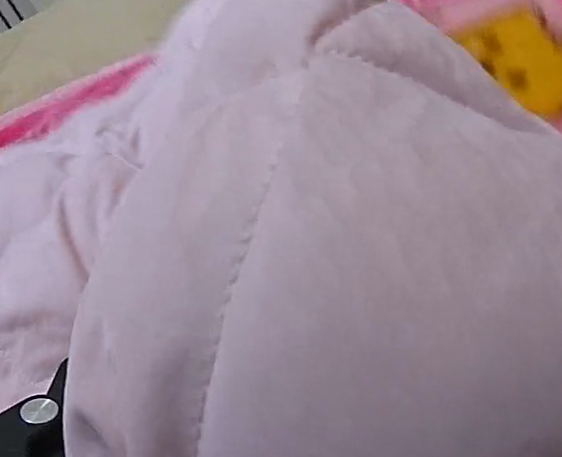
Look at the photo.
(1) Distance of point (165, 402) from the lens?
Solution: Approx. 62 mm
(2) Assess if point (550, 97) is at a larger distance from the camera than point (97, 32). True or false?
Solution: False
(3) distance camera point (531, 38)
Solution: Approx. 301 mm
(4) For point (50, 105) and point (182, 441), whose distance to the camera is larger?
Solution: Point (50, 105)
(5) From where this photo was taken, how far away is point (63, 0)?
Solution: Approx. 1234 mm
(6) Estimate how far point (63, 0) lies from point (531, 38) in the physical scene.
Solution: Approx. 1336 mm
